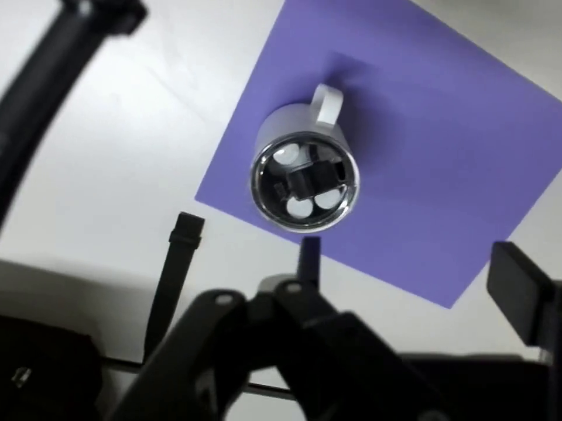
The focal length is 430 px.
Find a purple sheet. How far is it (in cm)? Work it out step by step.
Position in the image: (444, 163)
Opposite edges: (252, 77), (531, 205)
Span in pixels = √((531 - 252)² + (205 - 77)²) = 307 px
Real span ≈ 32.5 cm
Depth = focal length · real span / span in pixels = 430 · 32.5 / 307 = 45.5 cm
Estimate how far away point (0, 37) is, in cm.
35.5
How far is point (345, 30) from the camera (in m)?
0.377
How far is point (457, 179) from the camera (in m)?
0.452
